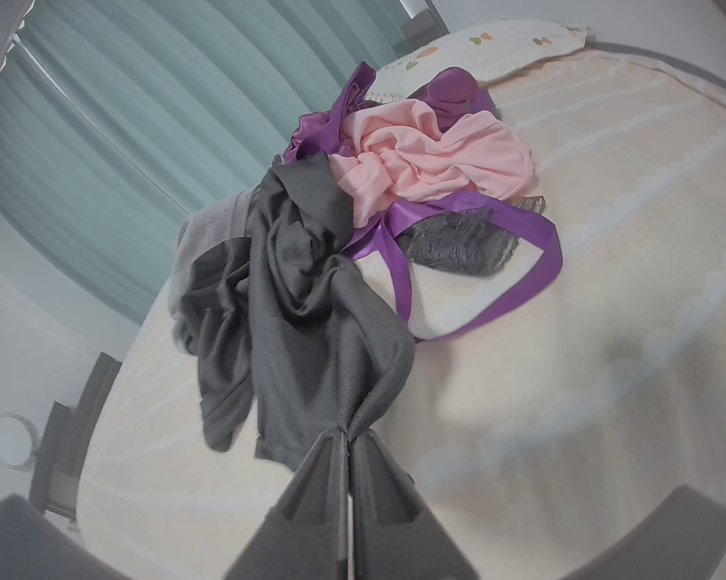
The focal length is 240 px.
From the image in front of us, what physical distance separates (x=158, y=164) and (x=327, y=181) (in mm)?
1633

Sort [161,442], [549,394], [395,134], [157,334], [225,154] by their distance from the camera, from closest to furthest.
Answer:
[549,394] < [395,134] < [161,442] < [157,334] < [225,154]

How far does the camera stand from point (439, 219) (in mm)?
170

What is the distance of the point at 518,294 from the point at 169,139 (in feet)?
5.614

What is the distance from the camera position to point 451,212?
0.168 meters

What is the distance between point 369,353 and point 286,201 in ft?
0.603

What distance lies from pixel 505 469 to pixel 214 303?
0.280 metres

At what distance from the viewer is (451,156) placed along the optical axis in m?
0.173

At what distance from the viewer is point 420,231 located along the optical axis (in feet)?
0.574

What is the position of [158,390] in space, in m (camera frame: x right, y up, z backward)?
(-0.367, -0.177, -0.322)

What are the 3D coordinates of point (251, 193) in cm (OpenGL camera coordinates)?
(-14.7, 13.1, -29.1)

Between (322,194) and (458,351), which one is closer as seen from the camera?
(458,351)

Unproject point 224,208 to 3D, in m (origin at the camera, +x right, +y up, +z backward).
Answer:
(-0.180, 0.109, -0.280)

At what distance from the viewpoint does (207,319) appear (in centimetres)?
22.0

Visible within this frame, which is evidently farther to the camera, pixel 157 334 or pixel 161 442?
pixel 157 334

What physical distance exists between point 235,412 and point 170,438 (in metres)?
0.164

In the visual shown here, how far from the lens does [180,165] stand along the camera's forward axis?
1.119 meters

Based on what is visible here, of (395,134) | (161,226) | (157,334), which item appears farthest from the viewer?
(161,226)

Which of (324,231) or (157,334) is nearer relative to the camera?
(324,231)

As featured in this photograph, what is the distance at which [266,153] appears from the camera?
3.921 ft

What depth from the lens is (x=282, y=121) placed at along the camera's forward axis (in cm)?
110.0

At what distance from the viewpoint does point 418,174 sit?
19.7 centimetres

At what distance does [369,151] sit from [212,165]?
143.8cm
